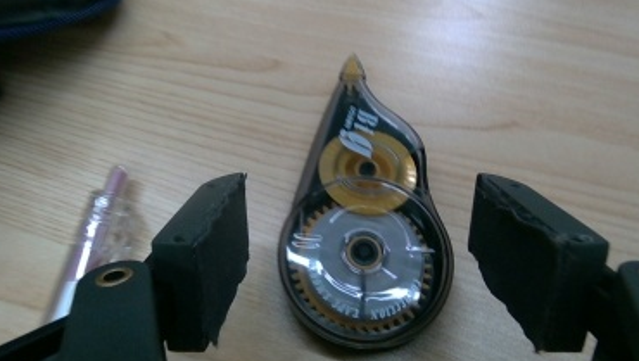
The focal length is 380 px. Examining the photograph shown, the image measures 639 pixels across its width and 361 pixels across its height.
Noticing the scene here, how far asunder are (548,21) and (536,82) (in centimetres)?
4.3

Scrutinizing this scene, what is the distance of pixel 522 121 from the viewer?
0.14 m

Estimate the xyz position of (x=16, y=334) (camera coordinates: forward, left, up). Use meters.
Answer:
(0.107, 0.085, -0.043)

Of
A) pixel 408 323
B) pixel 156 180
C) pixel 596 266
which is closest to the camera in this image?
pixel 596 266

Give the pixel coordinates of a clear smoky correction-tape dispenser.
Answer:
(365, 246)

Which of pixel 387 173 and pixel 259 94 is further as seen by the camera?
pixel 259 94

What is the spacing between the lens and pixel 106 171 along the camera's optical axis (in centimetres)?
13.3

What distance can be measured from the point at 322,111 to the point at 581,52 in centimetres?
12.2

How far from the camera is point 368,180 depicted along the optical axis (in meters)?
0.10

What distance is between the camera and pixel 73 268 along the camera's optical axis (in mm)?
107

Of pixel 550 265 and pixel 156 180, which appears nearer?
pixel 550 265

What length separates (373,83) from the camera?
0.15 metres

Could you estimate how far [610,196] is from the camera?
13.0 cm

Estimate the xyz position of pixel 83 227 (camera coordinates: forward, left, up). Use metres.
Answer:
(0.113, 0.070, -0.014)

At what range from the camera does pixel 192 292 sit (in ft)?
0.21

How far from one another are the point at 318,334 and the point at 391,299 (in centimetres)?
2.2

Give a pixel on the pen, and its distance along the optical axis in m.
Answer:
(94,228), 0.112 m

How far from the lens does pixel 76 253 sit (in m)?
0.11

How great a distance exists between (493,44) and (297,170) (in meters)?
0.11
